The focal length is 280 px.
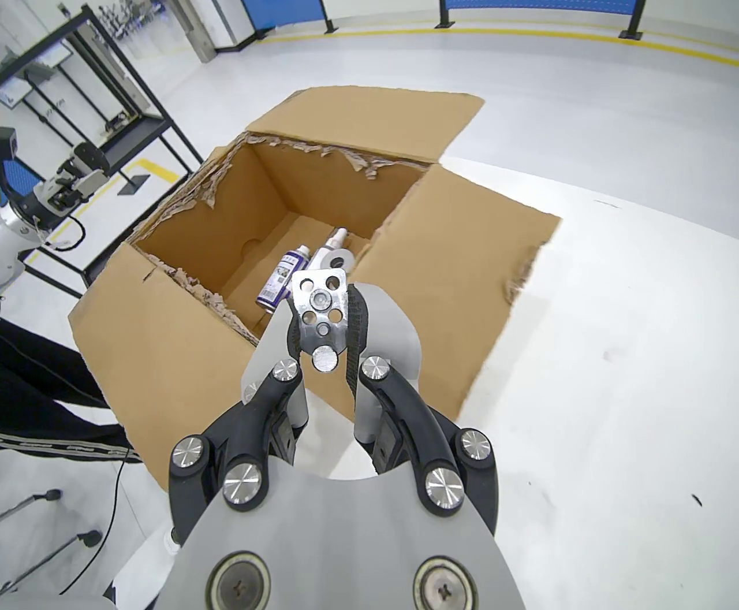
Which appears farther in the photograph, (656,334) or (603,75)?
(603,75)

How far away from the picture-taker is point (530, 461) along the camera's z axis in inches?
10.30

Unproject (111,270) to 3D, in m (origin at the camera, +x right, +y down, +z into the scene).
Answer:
(-0.290, -0.032, 0.325)

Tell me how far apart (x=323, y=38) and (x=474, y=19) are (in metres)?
1.60

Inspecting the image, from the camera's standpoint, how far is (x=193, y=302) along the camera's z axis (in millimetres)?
260

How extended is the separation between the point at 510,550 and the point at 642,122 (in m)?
1.99

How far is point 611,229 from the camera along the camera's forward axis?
34.4 cm

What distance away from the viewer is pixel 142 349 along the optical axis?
25.3 centimetres

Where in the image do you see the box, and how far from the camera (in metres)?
(450, 249), 0.228 metres

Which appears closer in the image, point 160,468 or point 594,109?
point 160,468

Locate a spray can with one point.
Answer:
[283, 275]

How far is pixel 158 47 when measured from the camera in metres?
3.54

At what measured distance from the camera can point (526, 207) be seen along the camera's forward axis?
0.23 metres

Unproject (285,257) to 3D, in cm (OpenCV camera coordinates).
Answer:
(-10.1, -5.5, 39.5)

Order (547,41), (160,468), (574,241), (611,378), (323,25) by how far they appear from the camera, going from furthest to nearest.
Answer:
(323,25) > (547,41) > (574,241) > (611,378) > (160,468)

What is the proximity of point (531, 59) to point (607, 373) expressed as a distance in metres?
2.40

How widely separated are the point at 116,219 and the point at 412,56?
8.810ft

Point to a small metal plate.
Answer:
(314, 288)

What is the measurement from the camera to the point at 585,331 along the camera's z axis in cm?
30.1

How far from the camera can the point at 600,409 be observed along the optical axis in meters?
0.26
